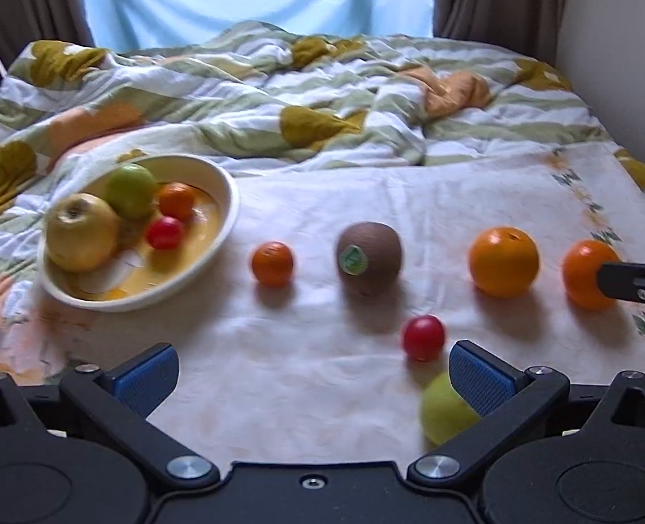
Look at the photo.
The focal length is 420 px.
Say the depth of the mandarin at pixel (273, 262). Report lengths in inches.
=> Approx. 12.3 inches
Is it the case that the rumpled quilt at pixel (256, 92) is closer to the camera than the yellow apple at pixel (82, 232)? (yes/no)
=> No
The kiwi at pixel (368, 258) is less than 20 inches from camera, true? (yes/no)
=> Yes
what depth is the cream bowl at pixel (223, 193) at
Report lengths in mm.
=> Approx. 375 millimetres
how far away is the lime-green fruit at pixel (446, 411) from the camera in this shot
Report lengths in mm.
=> Approx. 214 millimetres
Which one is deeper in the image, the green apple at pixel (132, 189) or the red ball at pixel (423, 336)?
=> The green apple
